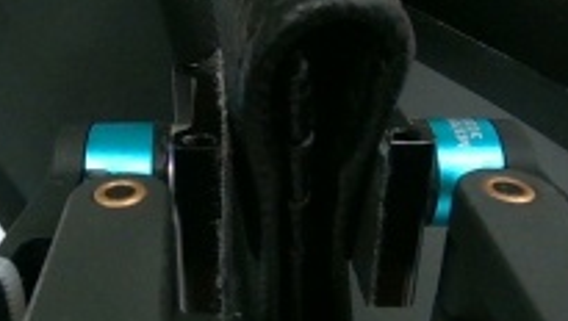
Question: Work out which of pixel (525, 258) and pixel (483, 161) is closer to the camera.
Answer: Pixel (525, 258)

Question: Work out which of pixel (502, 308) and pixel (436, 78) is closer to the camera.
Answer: Pixel (502, 308)

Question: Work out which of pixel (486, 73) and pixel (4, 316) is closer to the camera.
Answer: Pixel (4, 316)

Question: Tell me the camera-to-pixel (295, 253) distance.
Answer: Around 93 millimetres

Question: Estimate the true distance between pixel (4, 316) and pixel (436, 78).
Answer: Around 156 millimetres

